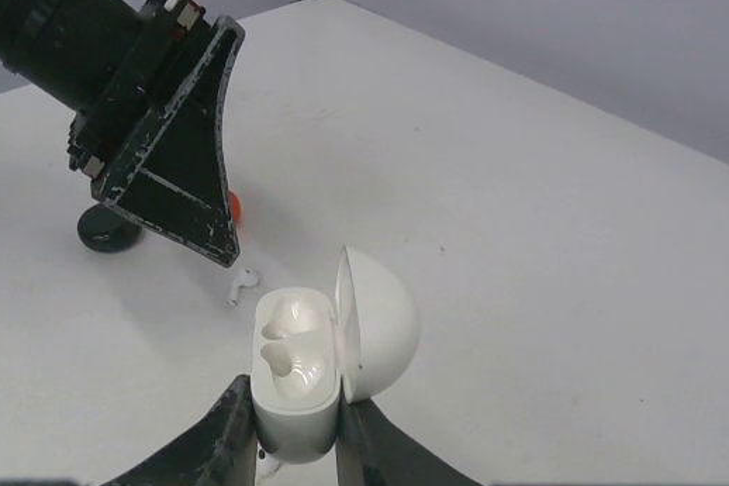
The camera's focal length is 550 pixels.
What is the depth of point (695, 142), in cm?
52.0
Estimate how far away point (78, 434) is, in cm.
32.0
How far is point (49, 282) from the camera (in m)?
0.404
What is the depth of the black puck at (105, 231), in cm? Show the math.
Actual size ~ 4.4 cm
Edge pixels: (81, 218), (130, 245)
Apparent size = sqrt((130 - 81)**2 + (245 - 218)**2) = 56 px
Depth = focal length * actual size / apparent size = 550 * 4.4 / 56 = 43.2 cm
